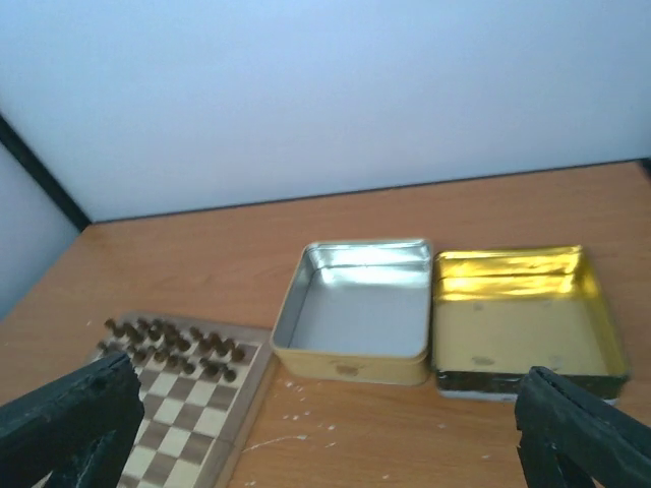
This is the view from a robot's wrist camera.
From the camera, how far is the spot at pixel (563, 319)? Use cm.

45.3 cm or so.

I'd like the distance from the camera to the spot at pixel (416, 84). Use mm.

620 mm.

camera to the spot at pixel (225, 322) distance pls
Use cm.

58.8 cm from the camera.

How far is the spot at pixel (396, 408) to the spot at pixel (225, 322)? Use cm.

My estimate is 28.1 cm.

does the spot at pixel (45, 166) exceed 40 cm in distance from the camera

yes

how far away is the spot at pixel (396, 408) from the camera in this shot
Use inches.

The depth is 16.9 in.

